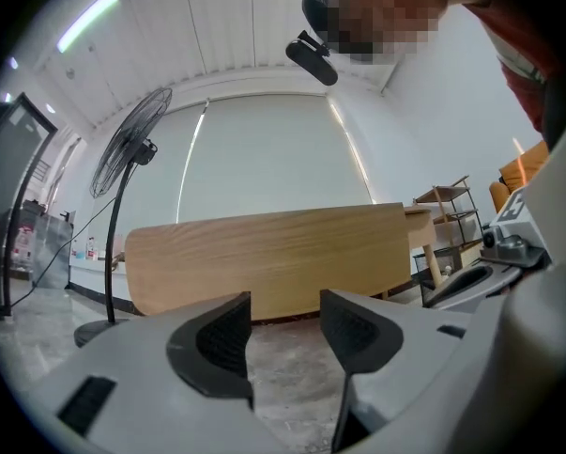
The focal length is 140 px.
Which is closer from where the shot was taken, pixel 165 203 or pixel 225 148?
pixel 165 203

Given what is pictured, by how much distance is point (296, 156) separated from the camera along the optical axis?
126.6 cm

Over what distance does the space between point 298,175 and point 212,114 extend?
4.744 feet

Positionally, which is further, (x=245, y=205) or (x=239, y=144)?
(x=239, y=144)

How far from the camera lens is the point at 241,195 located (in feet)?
3.725

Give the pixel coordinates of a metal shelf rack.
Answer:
[448,224]

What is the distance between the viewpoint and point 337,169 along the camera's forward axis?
4.108ft

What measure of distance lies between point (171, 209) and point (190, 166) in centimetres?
45.7

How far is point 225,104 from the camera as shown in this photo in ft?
4.861

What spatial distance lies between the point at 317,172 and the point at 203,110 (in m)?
1.783

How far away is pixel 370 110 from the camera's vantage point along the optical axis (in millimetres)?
1127

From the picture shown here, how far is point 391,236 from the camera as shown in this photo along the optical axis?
0.539ft

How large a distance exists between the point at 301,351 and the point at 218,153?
5.253ft

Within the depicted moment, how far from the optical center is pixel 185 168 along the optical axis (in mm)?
1194

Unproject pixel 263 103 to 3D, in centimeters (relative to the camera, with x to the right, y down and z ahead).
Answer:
(-26.5, -160.3, 149.5)

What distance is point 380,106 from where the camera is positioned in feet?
3.697

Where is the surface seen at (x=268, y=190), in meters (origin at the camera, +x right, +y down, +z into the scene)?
(-0.118, -0.306, 1.159)

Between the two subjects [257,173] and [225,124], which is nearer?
[257,173]
